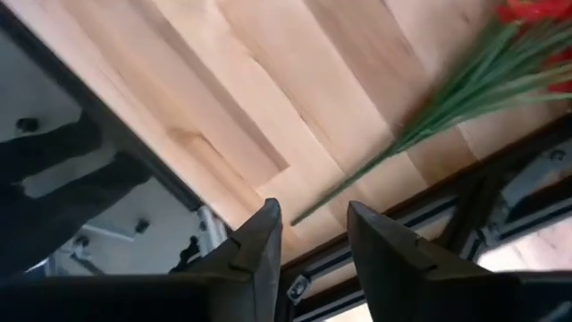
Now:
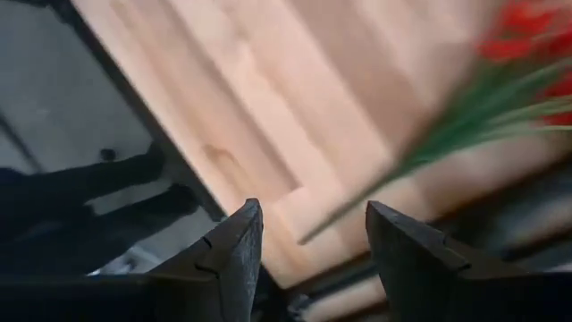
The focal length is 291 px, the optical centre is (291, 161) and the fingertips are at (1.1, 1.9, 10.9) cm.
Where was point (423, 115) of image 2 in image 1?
[424, 86]
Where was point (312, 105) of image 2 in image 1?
[300, 76]
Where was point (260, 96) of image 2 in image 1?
[236, 67]
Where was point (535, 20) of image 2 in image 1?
out of view
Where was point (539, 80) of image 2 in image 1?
[556, 43]
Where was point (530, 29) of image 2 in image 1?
out of view
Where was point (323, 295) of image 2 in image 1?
[317, 275]
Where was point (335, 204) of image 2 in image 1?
[328, 183]
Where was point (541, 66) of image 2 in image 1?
[562, 29]
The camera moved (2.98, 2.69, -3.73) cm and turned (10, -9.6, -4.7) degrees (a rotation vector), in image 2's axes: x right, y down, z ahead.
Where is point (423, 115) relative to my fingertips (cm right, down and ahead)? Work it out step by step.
Same point in image 1: (424, 86)
Lens distortion: small
With the camera's turn undone = (424, 86) rotated by (-10, 9.6, 4.7) degrees = (488, 148)
Disparity in x = 488 - 423 = 65 px
Pixels from centre = 488 - 291 = 197 px
Depth = (focal length * move right - pixels from centre * move ahead) / disparity = (291 * 2.98 - 197 * (-3.73)) / 65 = (867.18 - (-734.81)) / 65 = 1601.99 / 65 = 24.6 cm
Right of the camera = (x - centre x) * depth / focal length = (423 - 291) * 24.6 / 291 = 11.2 cm
Down from the camera = (y - centre y) * depth / focal length = (115 - 161) * 24.6 / 291 = -3.9 cm
Offset = (right, down, depth) - fingertips = (11.2, -3.9, 24.6) - (1.1, 1.9, 10.9) = (10.1, -5.8, 13.7) cm
Between the fingers? no
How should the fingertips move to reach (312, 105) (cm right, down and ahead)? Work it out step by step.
Same point in image 1: (300, 76)
Lens distortion: small
With the camera's turn undone = (300, 76) rotated by (-10, 9.6, 4.7) degrees = (353, 131)
Disparity in x = 353 - 312 = 41 px
Pixels from centre = 353 - 291 = 62 px
Depth = (focal length * move right - pixels from centre * move ahead) / disparity = (291 * 2.98 - 62 * (-3.73)) / 41 = (867.18 - (-231.26)) / 41 = 1098.44 / 41 = 26.8 cm
Right of the camera = (x - centre x) * depth / focal length = (312 - 291) * 26.8 / 291 = 1.9 cm
Down from the camera = (y - centre y) * depth / focal length = (105 - 161) * 26.8 / 291 = -5.2 cm
Offset = (right, down, depth) - fingertips = (1.9, -5.2, 26.8) - (1.1, 1.9, 10.9) = (0.8, -7.1, 15.9) cm
Between the fingers? no
